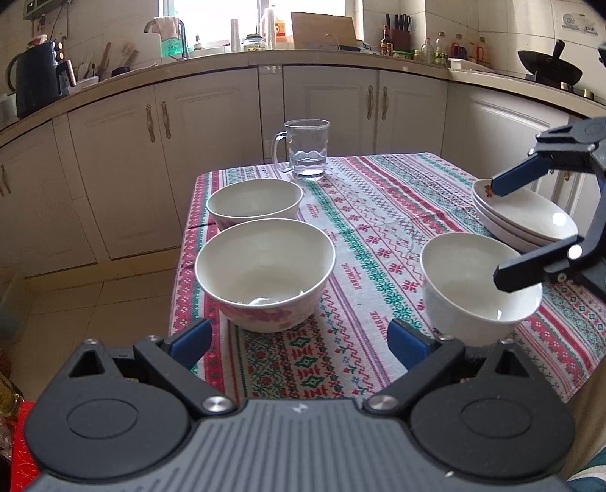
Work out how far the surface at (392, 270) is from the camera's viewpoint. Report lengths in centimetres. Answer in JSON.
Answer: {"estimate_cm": 28}
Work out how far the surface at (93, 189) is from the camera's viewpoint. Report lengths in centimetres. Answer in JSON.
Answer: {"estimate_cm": 87}
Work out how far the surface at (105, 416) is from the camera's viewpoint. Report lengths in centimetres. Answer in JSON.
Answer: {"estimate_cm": 4}
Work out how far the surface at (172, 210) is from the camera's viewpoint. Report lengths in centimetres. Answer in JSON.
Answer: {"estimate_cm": 103}
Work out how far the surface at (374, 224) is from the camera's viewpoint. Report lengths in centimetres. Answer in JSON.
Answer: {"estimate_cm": 35}
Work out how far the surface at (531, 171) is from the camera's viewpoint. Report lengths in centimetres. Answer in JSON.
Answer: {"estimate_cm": 15}
